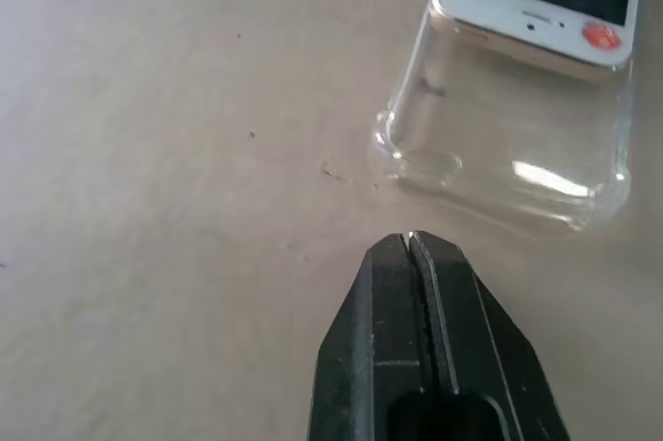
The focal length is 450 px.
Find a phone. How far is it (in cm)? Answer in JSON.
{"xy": [554, 8], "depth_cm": 12.0}
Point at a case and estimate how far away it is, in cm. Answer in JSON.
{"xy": [509, 139], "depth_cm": 11.5}
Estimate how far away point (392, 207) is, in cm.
12.1
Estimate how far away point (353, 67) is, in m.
0.123
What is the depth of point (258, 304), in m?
0.103
